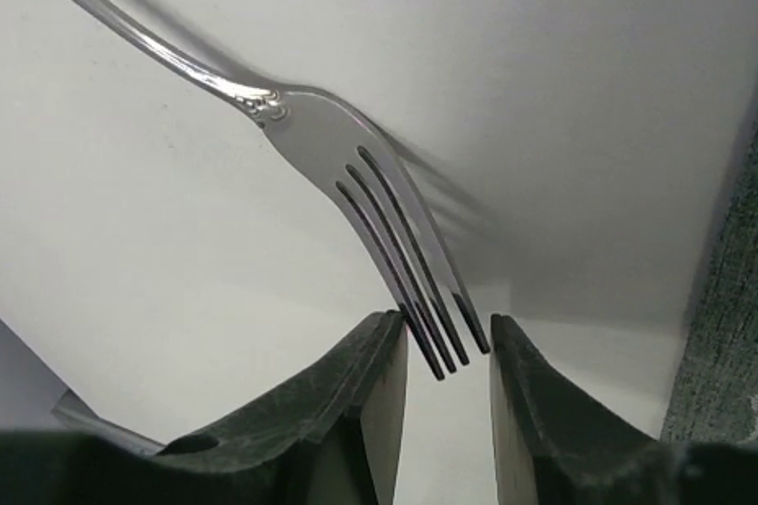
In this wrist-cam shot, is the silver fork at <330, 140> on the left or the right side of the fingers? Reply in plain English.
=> I'd say left.
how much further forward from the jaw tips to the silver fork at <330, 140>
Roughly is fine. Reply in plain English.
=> Around 21 mm forward.
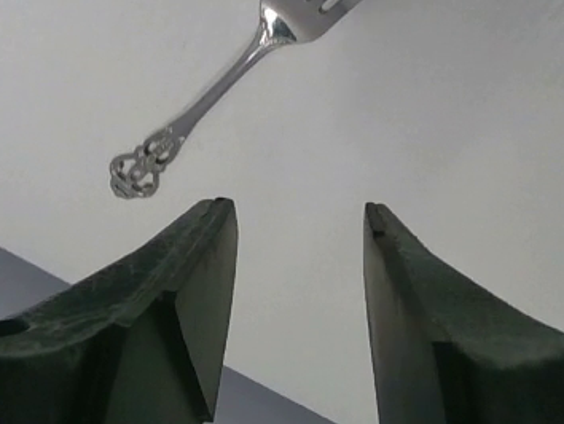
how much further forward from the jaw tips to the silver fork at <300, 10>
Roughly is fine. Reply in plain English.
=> Around 95 mm forward.
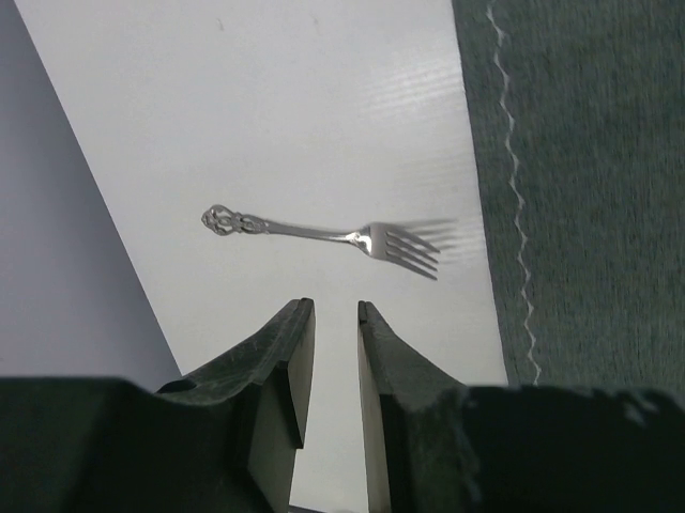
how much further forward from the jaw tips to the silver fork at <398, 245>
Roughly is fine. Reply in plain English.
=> Around 106 mm forward.
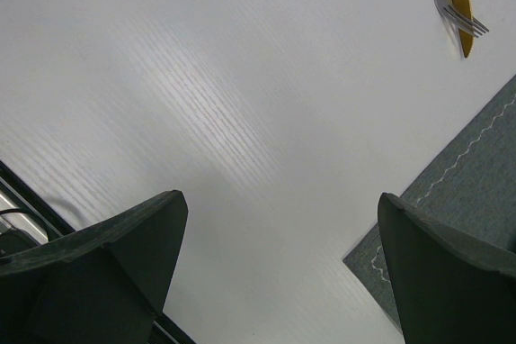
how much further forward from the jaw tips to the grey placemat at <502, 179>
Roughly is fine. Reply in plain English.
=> Around 155 mm forward.
